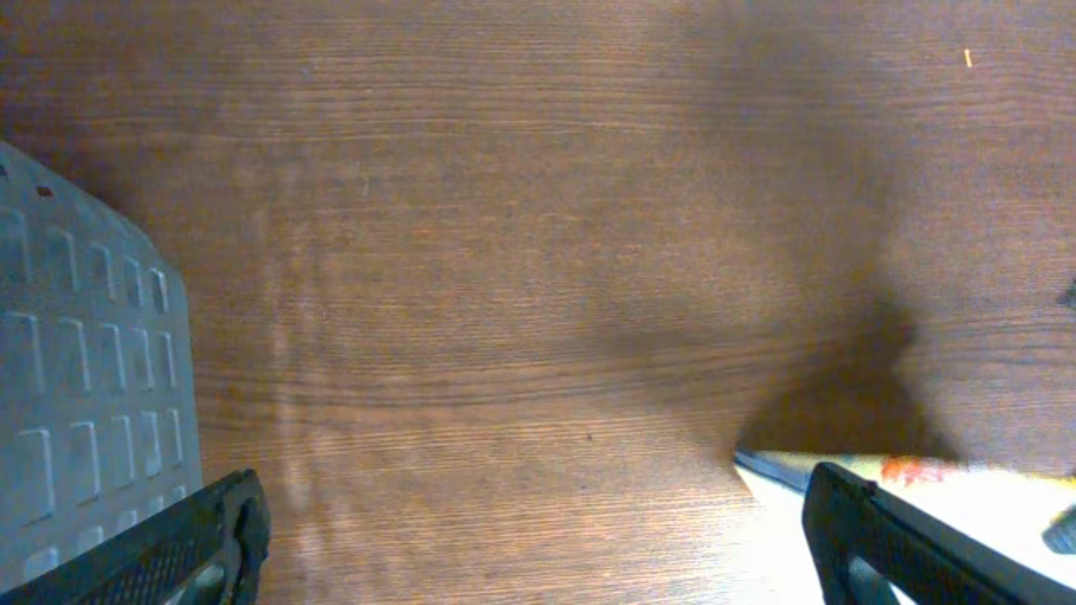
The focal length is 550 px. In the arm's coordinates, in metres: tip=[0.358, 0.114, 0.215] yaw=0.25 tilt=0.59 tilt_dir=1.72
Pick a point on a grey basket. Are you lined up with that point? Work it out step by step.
Grey basket: pixel (98, 426)
Where the gripper would land: (512, 412)
Error right in the picture ≈ -0.165 m
Error up in the picture ≈ 0.000 m
Picture right, in the arm's axes = (cos(yaw), sin(yaw)) = (cos(0.25), sin(0.25)) = (0.969, 0.247)
Picture up, in the arm's axes = (-sin(yaw), cos(yaw)) = (-0.247, 0.969)
Move = error right × picture right + error up × picture up = -0.165 × (0.969, 0.247) + 0.000 × (-0.247, 0.969) = (-0.160, -0.041) m
New position = tip + move = (0.358, 0.114) + (-0.160, -0.041) = (0.198, 0.073) m
Distance to move = √((-0.160)² + (-0.041)²) = 0.165 m
Lined up (within 0.02 m)? 0.165 ≥ 0.02, so no
